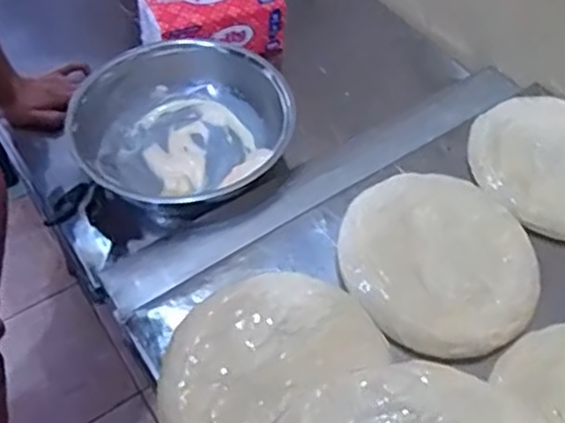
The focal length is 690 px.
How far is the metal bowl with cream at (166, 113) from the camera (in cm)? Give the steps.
Endpoints: (65, 123), (295, 123)
Actual span ≈ 28.9 cm
Span in pixels = 295 - 65 = 230 px
Depth = focal length · actual span / span in pixels = 690 · 28.9 / 230 = 86.7 cm
